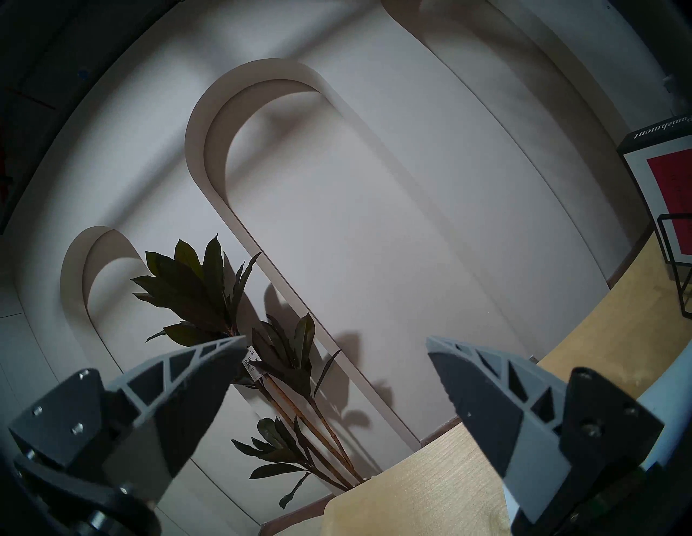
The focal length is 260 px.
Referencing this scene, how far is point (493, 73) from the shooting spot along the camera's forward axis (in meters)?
1.267

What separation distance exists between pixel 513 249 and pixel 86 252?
2.445m

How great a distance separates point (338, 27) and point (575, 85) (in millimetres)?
1430

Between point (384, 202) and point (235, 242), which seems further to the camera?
point (384, 202)

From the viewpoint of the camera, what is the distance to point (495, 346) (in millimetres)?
1329

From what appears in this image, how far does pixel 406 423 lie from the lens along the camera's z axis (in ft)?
4.572

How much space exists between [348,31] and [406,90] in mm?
441

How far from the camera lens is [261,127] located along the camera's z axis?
138.0 cm

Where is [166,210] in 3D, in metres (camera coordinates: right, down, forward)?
(-0.872, -0.278, 1.236)

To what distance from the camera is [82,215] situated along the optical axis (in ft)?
4.209

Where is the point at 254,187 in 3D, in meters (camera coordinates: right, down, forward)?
(-0.465, -0.428, 1.399)

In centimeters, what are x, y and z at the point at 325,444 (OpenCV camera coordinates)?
(-6.2, 73.8, 102.3)

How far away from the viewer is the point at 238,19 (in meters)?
1.175

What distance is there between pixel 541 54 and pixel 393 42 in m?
0.997

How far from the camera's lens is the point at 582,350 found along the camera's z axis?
0.302m

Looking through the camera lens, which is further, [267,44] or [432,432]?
[432,432]

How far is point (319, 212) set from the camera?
4.518ft

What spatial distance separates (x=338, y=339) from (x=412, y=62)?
4.713 feet

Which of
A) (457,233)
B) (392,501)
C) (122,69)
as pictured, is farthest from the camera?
(122,69)

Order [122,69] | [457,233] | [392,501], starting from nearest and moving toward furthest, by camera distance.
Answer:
1. [392,501]
2. [457,233]
3. [122,69]

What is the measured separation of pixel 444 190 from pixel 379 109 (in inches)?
18.61

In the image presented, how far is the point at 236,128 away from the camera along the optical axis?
4.563 ft

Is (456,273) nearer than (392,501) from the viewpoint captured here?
No
